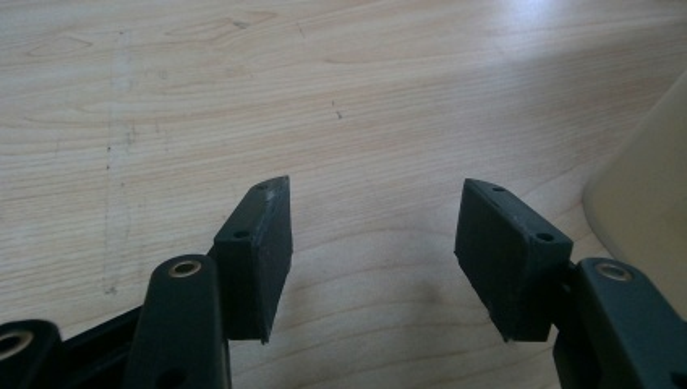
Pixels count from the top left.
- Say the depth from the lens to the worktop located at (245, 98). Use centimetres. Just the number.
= 16.4
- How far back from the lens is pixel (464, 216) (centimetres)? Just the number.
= 9.8
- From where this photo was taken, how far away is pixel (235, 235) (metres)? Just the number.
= 0.073
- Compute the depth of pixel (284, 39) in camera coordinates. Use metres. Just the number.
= 0.190
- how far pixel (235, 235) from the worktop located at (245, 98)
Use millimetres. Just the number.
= 109
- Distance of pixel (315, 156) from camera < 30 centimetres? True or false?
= True.
